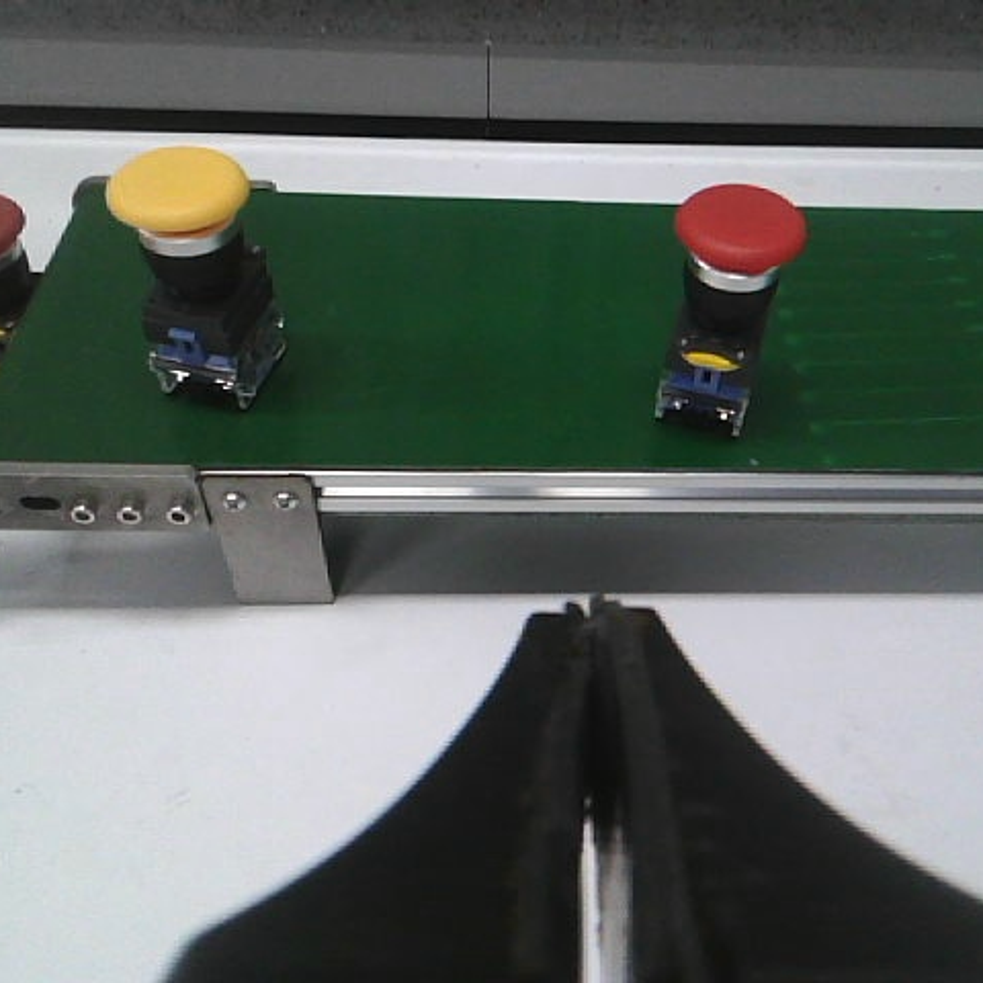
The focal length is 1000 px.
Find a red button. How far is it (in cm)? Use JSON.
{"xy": [740, 226], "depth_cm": 29.8}
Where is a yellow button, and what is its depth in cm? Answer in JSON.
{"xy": [177, 189], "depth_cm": 28.3}
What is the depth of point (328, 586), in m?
0.36
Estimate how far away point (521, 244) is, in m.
0.40
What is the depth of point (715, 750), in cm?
8.3
